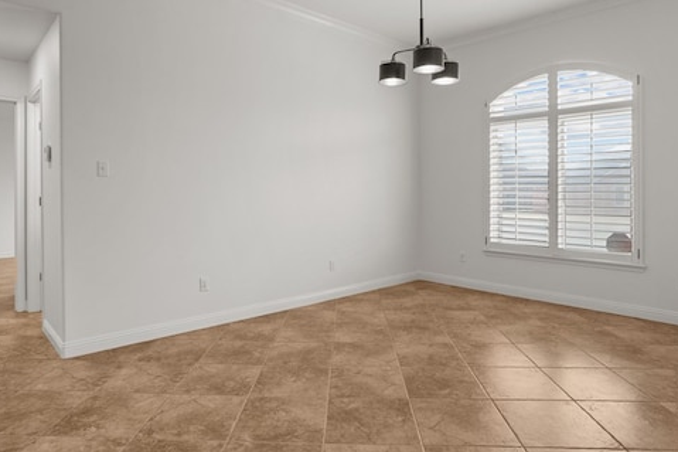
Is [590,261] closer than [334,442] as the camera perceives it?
No

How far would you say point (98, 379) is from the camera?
2947mm

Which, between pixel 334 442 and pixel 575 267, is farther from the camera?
pixel 575 267

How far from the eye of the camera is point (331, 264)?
202 inches

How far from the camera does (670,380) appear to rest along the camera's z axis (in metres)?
2.94

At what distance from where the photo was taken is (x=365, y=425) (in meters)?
2.37

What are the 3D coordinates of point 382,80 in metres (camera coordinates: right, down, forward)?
(0.35, -1.17, 3.46)

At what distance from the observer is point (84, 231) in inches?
131

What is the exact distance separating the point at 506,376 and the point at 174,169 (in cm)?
304

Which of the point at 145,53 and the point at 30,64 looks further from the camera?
the point at 30,64

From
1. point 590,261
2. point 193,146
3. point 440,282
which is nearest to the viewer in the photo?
point 193,146

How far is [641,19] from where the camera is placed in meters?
4.22

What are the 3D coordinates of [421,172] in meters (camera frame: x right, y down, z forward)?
(1.14, -0.76, 6.11)

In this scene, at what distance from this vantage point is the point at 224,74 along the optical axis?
4.05 metres

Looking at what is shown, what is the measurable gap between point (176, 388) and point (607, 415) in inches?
98.8

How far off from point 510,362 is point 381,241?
2.66 metres

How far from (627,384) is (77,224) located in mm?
3968

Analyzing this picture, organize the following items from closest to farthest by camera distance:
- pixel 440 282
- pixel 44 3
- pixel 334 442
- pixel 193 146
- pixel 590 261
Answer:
pixel 334 442, pixel 44 3, pixel 193 146, pixel 590 261, pixel 440 282

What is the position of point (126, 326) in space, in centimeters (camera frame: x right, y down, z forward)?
(-171, 80, 357)

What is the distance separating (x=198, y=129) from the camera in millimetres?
3904

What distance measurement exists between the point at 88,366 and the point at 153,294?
0.72m

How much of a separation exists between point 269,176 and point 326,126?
3.27ft

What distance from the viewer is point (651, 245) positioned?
431 centimetres
